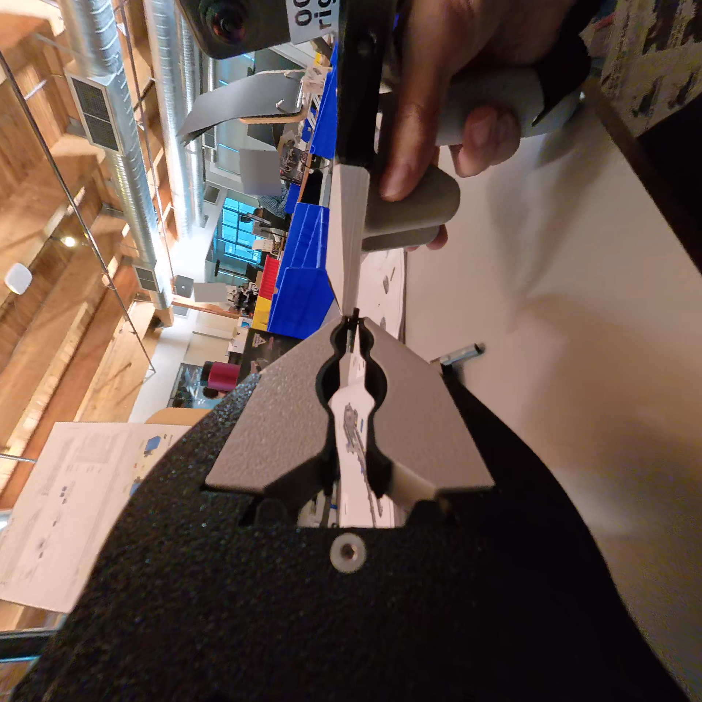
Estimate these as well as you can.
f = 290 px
> At what distance from the camera does the spot at pixel x=672, y=120 appear? Use centimetres.
About 12 cm.
> Tell me how far into the scene the spot at pixel x=644, y=205 sits, measured from the camera. Use centimetres.
About 11 cm.
> Which would the camera see as farther away: the spot at pixel x=161, y=441 or the spot at pixel x=180, y=15?
The spot at pixel x=180, y=15.
> Along the viewing direction, how far away is the spot at pixel x=529, y=249? Use centimetres.
About 16 cm.
